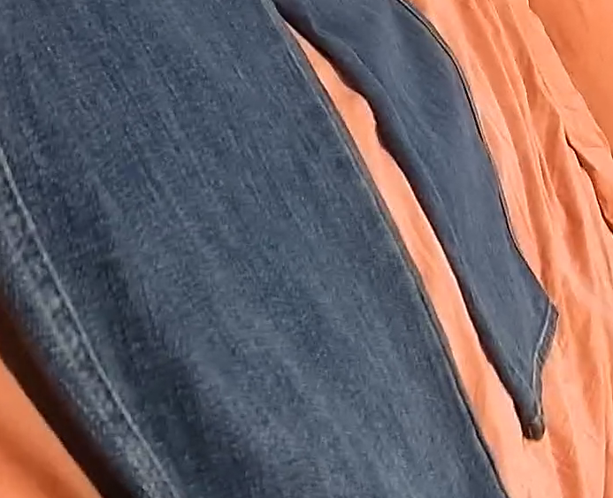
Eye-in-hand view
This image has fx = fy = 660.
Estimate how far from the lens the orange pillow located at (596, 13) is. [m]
1.134

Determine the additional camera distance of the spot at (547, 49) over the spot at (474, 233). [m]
0.653

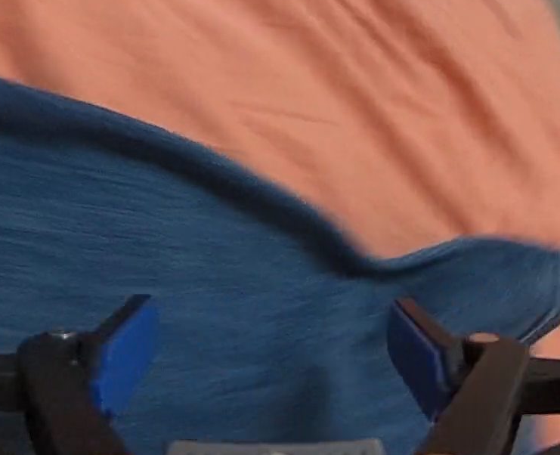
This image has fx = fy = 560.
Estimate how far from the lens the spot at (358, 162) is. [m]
0.290

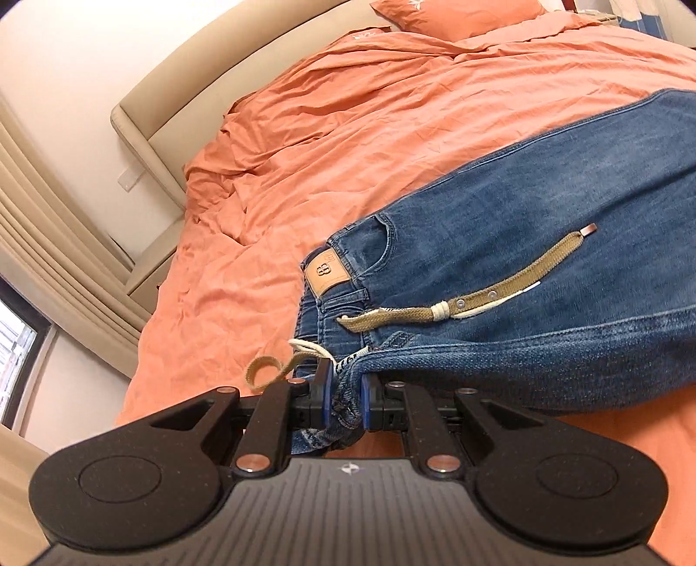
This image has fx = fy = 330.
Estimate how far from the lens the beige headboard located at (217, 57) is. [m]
0.978

